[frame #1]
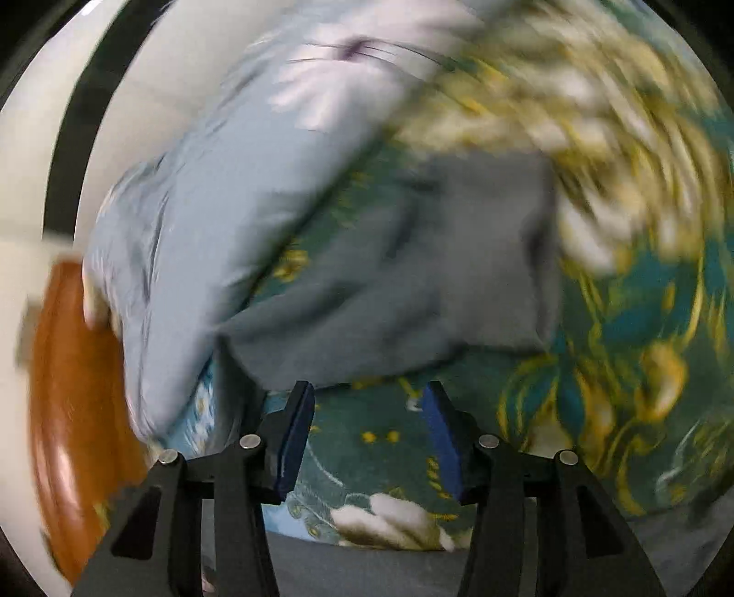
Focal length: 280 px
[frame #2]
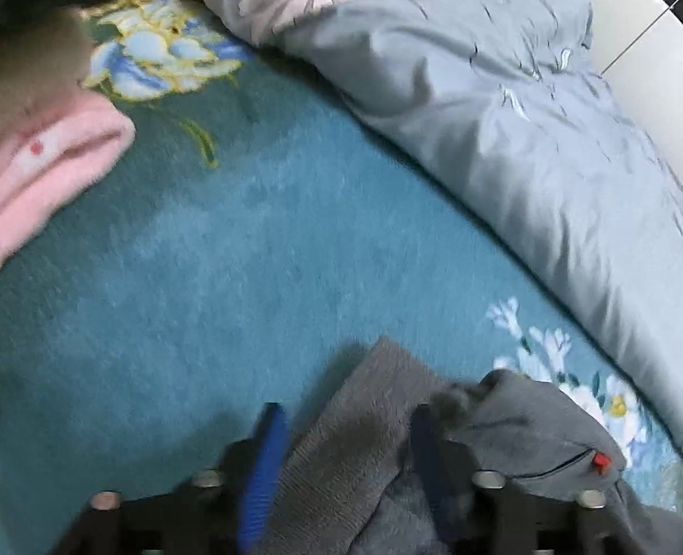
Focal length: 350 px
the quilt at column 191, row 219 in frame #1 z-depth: 0.443m
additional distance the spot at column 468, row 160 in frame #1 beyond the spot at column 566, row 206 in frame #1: 0.040m
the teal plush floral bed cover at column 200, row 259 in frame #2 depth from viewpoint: 0.169m
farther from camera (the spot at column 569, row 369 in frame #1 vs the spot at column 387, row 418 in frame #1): The spot at column 387, row 418 in frame #1
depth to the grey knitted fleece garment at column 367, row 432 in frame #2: 0.139m
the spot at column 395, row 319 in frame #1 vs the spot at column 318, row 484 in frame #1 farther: The spot at column 318, row 484 in frame #1
